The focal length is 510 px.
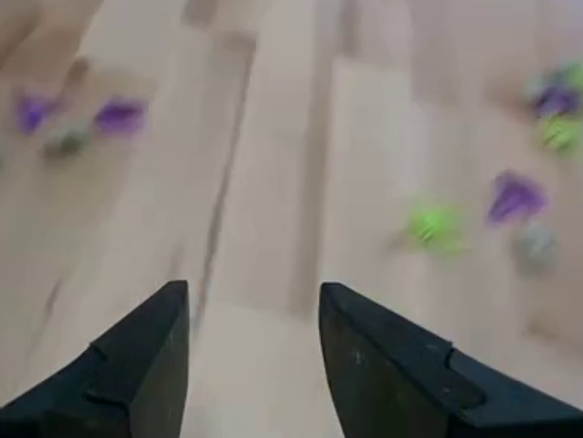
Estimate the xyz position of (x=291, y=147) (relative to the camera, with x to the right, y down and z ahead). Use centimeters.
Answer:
(-0.1, -3.4, 24.7)

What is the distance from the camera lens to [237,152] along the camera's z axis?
0.237 metres

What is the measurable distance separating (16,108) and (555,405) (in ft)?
0.752

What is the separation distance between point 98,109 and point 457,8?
236 millimetres

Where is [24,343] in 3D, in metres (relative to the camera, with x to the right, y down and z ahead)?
(-0.094, 0.044, 0.169)

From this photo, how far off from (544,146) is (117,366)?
0.278m

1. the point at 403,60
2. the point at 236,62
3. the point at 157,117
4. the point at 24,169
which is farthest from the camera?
the point at 403,60

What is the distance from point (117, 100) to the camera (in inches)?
9.21

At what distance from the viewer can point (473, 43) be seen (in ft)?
1.059

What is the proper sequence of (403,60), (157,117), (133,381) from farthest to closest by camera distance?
(403,60) → (157,117) → (133,381)

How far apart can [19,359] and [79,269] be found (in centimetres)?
3.9

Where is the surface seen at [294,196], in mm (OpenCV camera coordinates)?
(1, -10, 232)

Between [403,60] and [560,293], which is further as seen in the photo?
[403,60]

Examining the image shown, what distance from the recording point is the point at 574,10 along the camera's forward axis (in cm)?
36.8

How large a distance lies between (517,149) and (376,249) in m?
0.108

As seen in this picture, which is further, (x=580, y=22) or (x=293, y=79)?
(x=580, y=22)

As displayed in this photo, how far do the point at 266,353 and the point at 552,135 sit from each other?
200 mm

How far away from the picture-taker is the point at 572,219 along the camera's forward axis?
10.55 inches

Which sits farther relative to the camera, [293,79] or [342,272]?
[293,79]

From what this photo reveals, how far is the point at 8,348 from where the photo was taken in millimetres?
166

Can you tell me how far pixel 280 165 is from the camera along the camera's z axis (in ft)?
0.785

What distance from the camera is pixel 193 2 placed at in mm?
283

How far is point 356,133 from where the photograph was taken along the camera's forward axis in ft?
0.859
